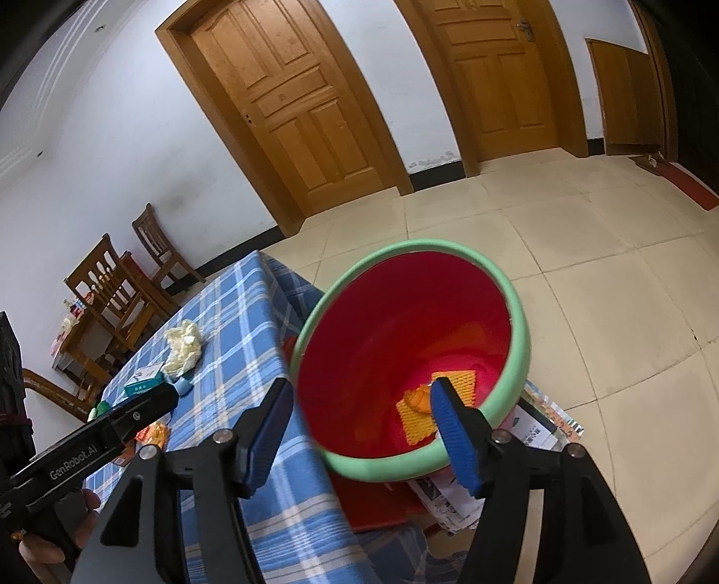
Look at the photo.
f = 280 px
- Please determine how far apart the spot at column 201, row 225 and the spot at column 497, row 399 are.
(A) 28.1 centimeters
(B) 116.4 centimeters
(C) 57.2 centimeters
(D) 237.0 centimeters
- D
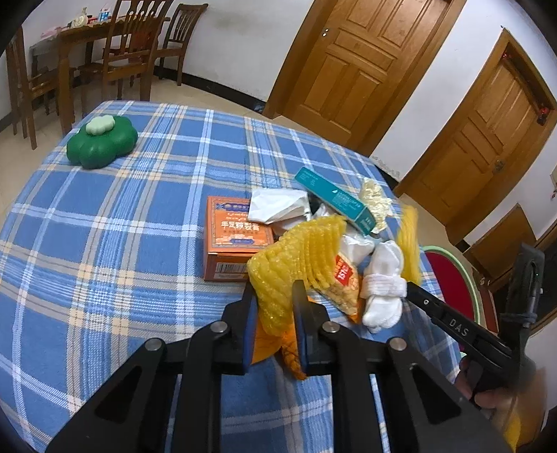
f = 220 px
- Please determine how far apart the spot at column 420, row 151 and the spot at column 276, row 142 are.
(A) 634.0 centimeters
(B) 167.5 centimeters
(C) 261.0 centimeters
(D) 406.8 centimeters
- B
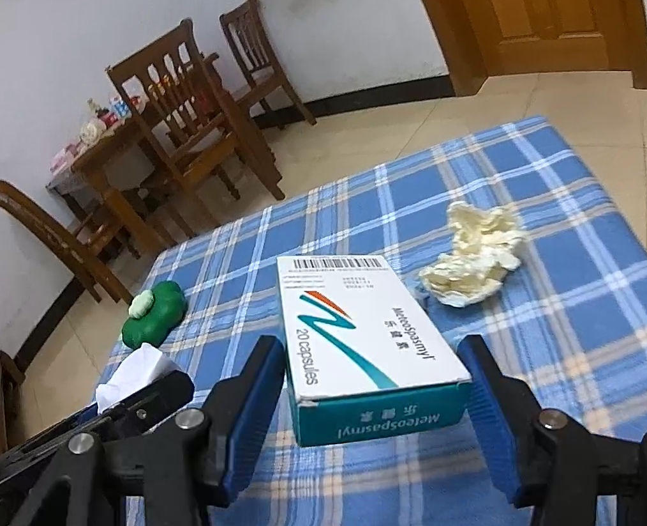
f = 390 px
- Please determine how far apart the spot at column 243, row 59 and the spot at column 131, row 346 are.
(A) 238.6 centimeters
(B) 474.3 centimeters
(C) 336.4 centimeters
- A
